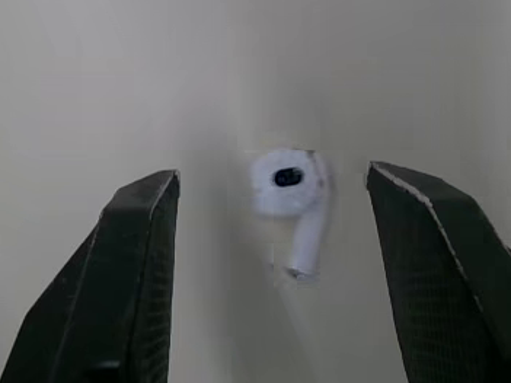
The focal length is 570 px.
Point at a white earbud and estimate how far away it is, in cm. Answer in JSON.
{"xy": [290, 178], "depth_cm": 14.1}
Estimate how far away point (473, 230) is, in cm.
6.9
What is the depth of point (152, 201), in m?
0.080
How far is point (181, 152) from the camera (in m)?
0.143
